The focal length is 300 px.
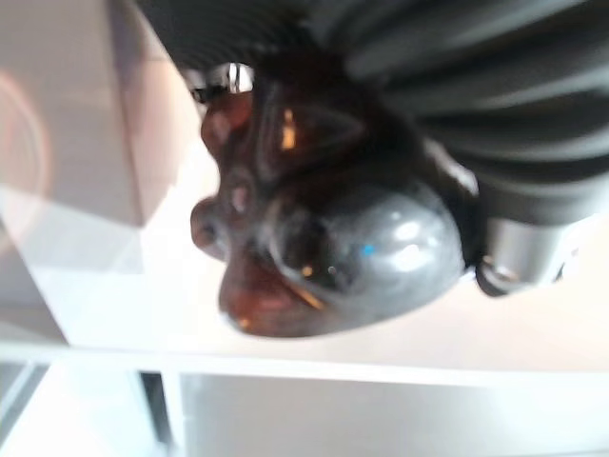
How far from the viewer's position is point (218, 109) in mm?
85

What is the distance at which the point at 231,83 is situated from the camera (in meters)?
0.09

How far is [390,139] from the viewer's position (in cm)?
6.6

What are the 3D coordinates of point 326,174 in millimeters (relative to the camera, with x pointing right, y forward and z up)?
(4, 68, 16)

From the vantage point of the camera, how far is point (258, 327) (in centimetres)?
7.7

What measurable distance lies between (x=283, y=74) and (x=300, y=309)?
0.178 ft

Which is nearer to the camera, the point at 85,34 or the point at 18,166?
the point at 85,34

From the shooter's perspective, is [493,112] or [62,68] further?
[62,68]

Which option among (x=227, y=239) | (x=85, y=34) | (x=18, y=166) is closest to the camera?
(x=227, y=239)

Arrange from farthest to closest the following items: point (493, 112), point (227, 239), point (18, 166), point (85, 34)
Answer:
point (18, 166)
point (85, 34)
point (227, 239)
point (493, 112)

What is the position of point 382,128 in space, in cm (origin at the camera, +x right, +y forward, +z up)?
(1.5, 6.4, 2.5)

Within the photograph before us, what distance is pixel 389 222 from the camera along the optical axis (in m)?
0.07

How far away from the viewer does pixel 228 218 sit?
0.267 ft

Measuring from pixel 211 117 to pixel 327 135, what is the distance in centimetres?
4.0

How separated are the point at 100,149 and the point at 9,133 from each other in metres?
0.04

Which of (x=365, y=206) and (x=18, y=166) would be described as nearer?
(x=365, y=206)

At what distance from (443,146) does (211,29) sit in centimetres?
5.7

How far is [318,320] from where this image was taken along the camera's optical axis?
3.04 inches

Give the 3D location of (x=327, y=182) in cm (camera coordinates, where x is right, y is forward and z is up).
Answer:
(0.4, 6.7, 1.4)

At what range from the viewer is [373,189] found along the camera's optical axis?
66 millimetres

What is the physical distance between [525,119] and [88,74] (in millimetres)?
146

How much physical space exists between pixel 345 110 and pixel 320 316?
4.9 cm

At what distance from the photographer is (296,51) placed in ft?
0.20
